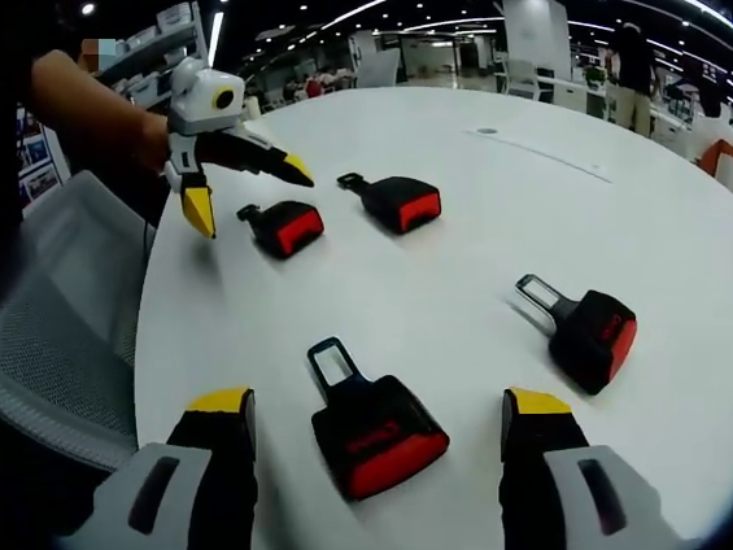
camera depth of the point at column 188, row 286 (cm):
24.9
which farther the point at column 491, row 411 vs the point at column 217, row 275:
point at column 217, row 275
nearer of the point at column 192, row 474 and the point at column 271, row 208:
point at column 192, row 474
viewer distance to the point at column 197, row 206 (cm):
19.4
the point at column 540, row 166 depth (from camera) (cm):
31.6
